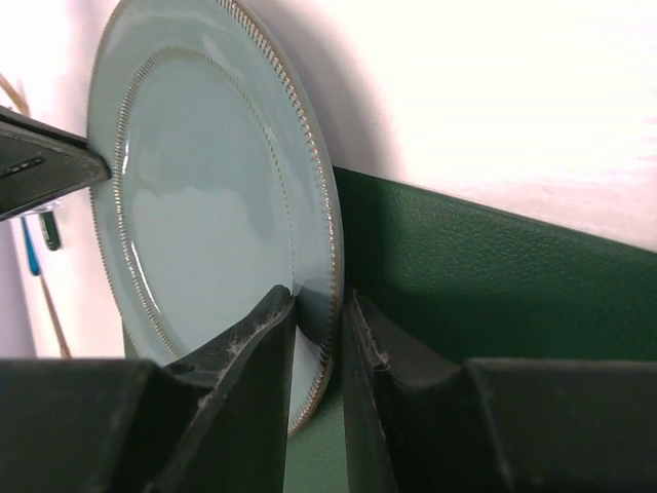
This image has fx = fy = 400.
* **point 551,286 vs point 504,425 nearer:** Point 504,425.
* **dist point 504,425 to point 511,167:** 8.8 centimetres.
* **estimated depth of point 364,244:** 14.1 centimetres.
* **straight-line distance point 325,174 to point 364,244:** 3.0 centimetres.
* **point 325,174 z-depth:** 12.5 centimetres.
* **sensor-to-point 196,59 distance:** 16.9 centimetres.
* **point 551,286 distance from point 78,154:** 26.4 centimetres.
